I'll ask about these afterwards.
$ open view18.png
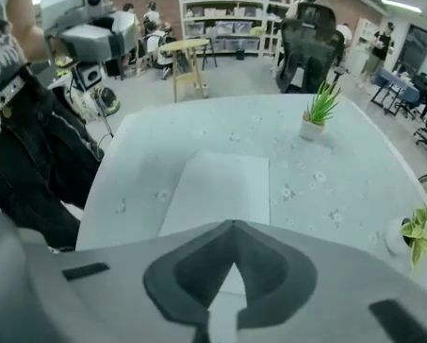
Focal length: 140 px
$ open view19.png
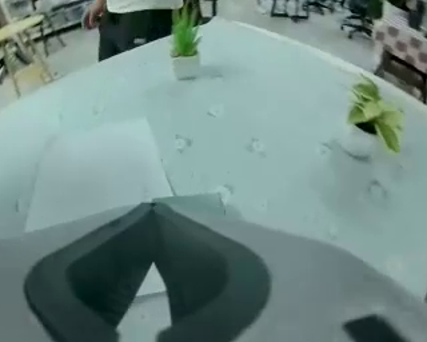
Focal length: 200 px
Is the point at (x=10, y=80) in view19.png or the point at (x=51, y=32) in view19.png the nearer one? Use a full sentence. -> Of the point at (x=51, y=32) in view19.png and the point at (x=10, y=80) in view19.png, the one nearer the lens is the point at (x=10, y=80) in view19.png.
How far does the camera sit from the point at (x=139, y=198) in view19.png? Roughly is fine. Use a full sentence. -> The picture puts the point at (x=139, y=198) in view19.png at a depth of 8 inches.
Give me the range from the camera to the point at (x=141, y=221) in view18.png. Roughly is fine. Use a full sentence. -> Along the camera's viewing axis, the point at (x=141, y=221) in view18.png is 8 inches out.
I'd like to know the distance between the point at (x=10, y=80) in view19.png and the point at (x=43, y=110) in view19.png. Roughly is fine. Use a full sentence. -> A string stretched from the point at (x=10, y=80) in view19.png to the point at (x=43, y=110) in view19.png would measure 106 inches.
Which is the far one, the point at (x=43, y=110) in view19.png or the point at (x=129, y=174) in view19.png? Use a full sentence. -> Of the point at (x=43, y=110) in view19.png and the point at (x=129, y=174) in view19.png, the more remote from the camera is the point at (x=43, y=110) in view19.png.
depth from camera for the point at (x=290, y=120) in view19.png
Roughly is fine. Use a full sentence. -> Along the camera's viewing axis, the point at (x=290, y=120) in view19.png is 11 inches out.
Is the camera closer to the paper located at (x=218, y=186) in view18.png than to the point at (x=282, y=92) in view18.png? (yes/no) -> Yes
